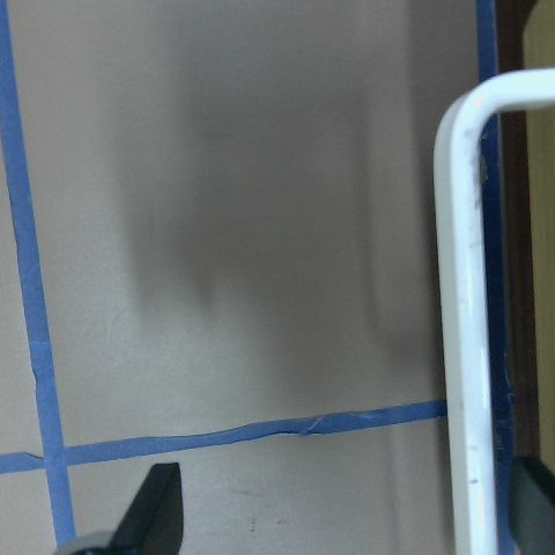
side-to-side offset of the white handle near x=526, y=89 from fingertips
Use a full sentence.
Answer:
To line the gripper up with the white handle near x=526, y=89, it needs to move 44 mm right.
